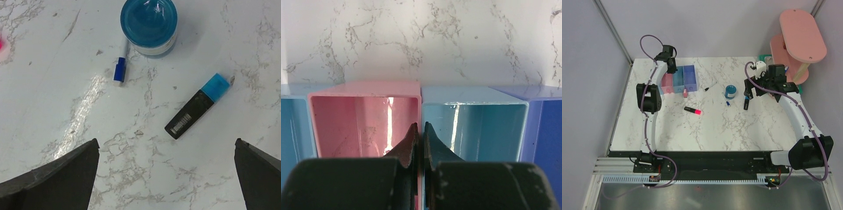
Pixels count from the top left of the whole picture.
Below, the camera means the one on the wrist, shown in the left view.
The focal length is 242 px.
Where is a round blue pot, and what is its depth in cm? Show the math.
Position in the image: (148, 21)
Endpoints: (120, 23), (177, 23)
Apparent size = 177 - 120 = 57 px
Actual size ≈ 6.4 cm
Depth = focal length × actual size / apparent size = 242 × 6.4 / 57 = 27.2 cm
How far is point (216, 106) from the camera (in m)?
0.338
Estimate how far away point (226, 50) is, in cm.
33.6
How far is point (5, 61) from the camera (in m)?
0.348
